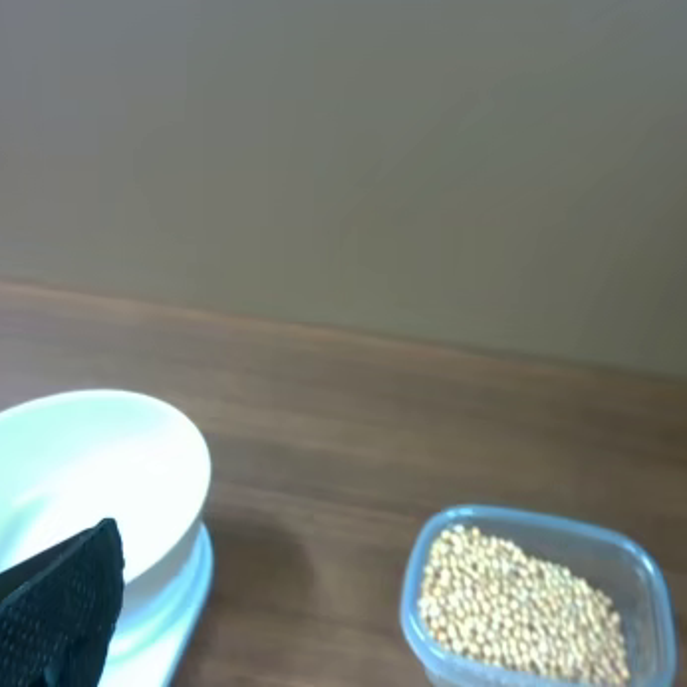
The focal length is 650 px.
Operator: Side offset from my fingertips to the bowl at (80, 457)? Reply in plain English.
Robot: Seen from the wrist camera, the bowl at (80, 457) is offset from the fingertips by 0.250 m left.
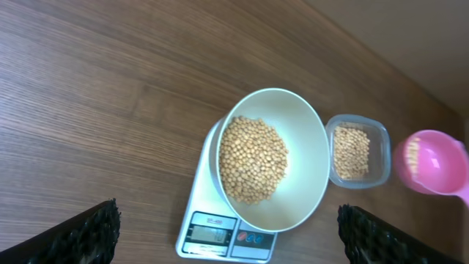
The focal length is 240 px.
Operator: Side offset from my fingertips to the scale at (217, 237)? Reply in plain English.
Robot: Seen from the wrist camera, the scale at (217, 237) is offset from the fingertips by 0.024 m left.
